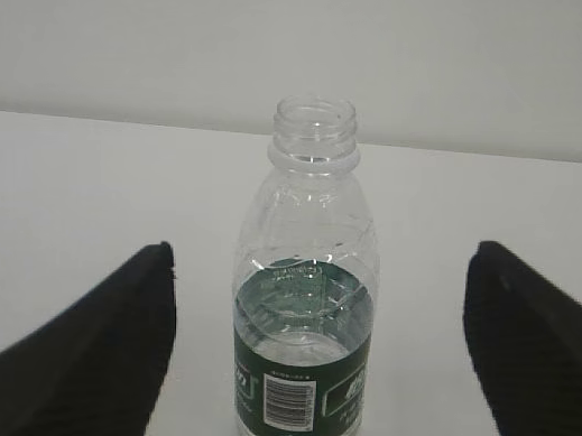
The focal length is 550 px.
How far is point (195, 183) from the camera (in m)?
0.465
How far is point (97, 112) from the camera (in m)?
0.566
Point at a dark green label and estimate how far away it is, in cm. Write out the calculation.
Position in the image: (280, 399)
Edges: (235, 382), (362, 389)
Size in pixels = √((362 − 235)² + (389 − 382)²) = 127 px
Actual size ≈ 5.4 cm
Depth = focal length × actual size ÷ size in pixels = 550 × 5.4 ÷ 127 = 23.4 cm
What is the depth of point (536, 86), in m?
0.526
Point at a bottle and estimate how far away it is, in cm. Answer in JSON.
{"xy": [305, 279], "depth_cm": 20.6}
